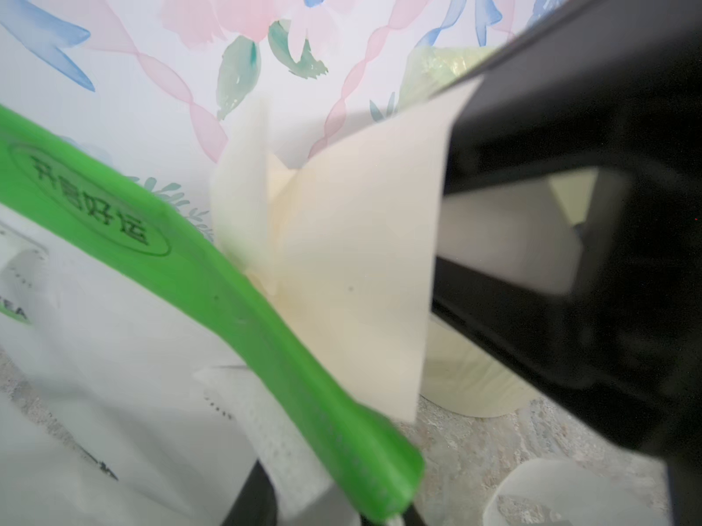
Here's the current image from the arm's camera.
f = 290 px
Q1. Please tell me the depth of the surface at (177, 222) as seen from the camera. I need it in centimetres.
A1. Roughly 5.9 cm.

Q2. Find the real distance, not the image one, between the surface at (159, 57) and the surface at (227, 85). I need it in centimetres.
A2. Roughly 7.2 cm.

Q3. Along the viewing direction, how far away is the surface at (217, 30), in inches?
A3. Roughly 12.3 in.

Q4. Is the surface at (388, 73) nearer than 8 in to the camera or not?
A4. No.

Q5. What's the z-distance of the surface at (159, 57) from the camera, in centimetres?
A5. Roughly 29.7 cm.

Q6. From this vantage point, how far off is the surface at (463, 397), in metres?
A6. Roughly 0.337 m.

